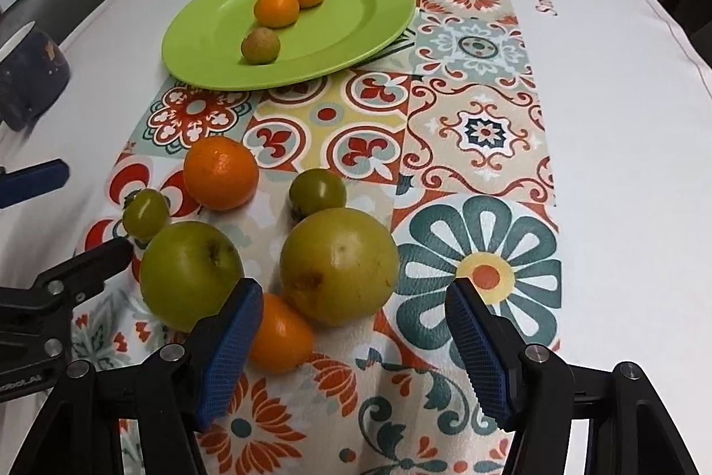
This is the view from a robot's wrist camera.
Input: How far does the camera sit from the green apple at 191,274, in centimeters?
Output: 12.1 cm.
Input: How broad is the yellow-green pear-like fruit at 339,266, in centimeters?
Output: 4.5 cm.
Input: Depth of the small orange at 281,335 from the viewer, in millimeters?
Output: 123 mm.
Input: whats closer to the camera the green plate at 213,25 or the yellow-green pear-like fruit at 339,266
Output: The yellow-green pear-like fruit.
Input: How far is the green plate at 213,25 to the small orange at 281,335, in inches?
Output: 10.8 in.
